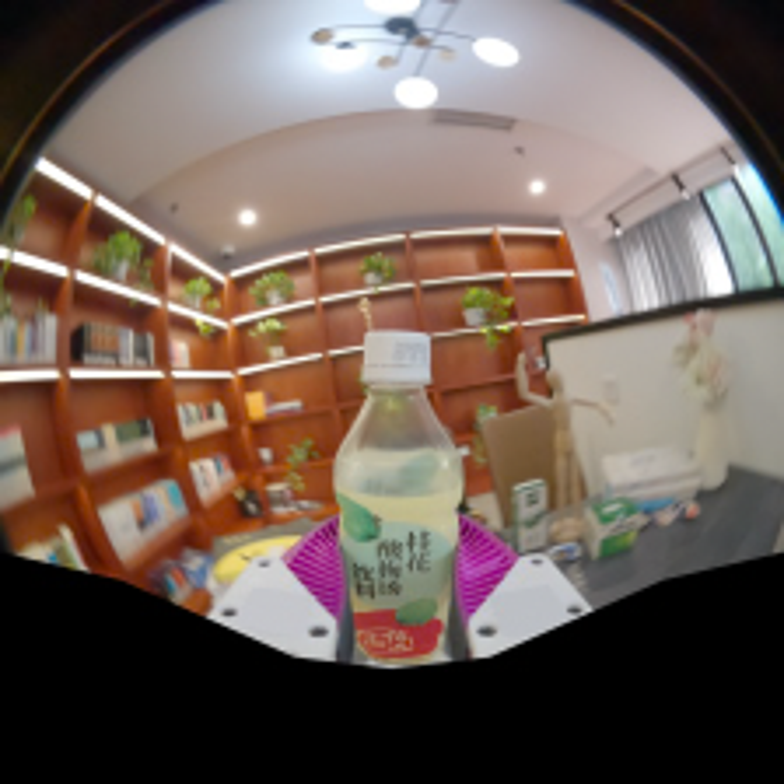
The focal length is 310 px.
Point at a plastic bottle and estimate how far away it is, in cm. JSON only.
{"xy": [397, 474], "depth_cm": 9.9}
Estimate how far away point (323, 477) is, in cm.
257.3
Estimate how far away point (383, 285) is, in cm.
236.1
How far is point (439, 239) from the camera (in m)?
2.49
